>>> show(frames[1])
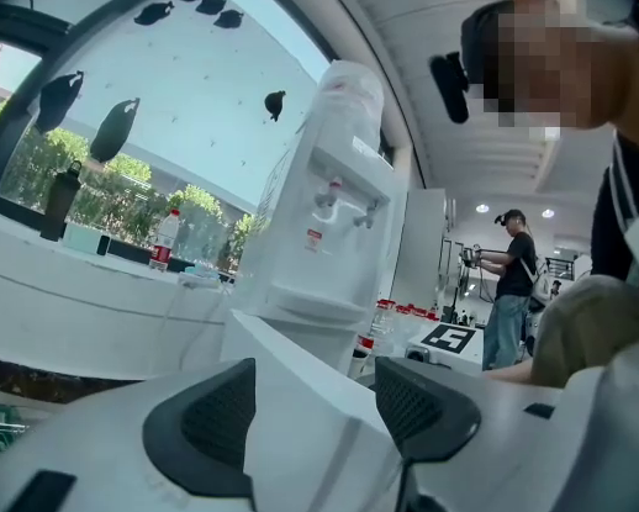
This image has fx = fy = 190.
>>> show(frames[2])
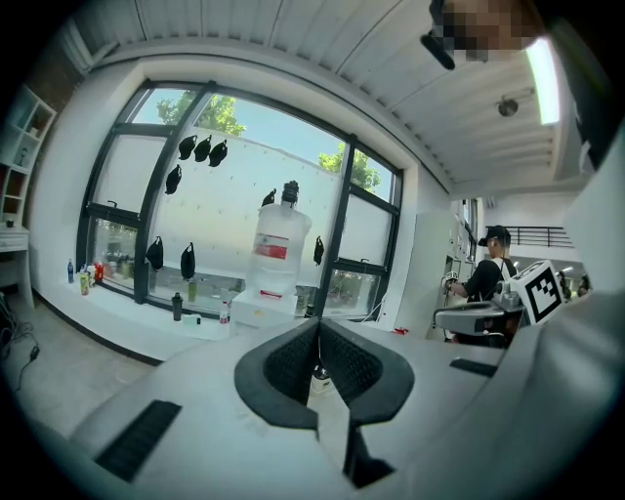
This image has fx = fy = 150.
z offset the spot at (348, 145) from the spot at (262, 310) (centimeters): 88.6
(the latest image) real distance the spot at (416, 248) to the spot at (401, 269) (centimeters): 30.6
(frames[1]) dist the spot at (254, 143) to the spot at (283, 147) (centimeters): 20.2
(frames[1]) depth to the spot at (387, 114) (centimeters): 188.2
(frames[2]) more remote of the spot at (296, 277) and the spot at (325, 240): spot at (325, 240)
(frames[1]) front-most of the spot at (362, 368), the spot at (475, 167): spot at (362, 368)
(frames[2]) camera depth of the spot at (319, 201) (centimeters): 144.9
